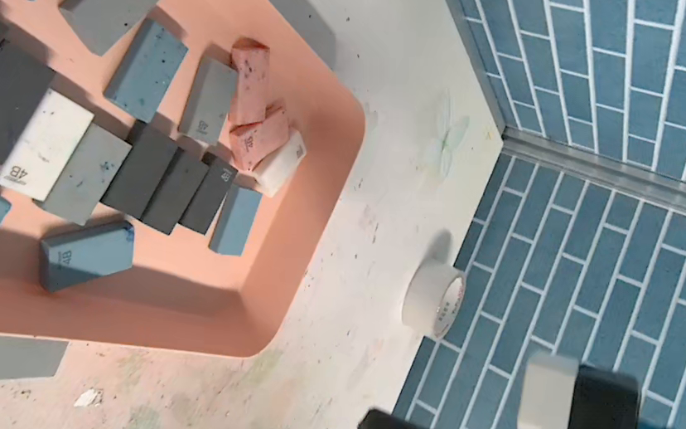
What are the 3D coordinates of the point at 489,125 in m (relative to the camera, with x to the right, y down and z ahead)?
(0.211, -0.118, 0.772)

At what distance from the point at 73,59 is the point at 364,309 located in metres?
0.427

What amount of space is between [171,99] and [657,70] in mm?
486

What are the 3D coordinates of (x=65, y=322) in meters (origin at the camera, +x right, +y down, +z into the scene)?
(-0.133, 0.047, 0.291)

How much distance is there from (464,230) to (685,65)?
0.385 meters

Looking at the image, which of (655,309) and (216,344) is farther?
(655,309)

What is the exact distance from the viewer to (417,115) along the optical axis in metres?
0.580

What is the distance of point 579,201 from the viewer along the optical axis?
84.0 cm

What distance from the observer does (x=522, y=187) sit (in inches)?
34.67

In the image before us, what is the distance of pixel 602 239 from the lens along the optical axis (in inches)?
31.97

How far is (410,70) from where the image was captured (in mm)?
535

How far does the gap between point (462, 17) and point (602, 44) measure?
0.158 meters

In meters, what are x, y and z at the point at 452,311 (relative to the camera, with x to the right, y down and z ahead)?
(0.155, 0.124, 0.768)

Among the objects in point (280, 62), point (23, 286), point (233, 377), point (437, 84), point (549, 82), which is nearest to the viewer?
point (23, 286)

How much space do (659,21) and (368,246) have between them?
347mm

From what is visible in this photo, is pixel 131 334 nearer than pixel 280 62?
Yes

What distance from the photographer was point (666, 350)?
0.742 metres

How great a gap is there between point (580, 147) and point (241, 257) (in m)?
0.616

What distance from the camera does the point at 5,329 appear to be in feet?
0.835

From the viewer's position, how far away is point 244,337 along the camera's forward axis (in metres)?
0.414

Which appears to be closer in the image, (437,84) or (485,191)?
(437,84)

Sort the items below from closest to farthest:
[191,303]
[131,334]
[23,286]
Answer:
1. [23,286]
2. [131,334]
3. [191,303]

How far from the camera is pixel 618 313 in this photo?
778 millimetres
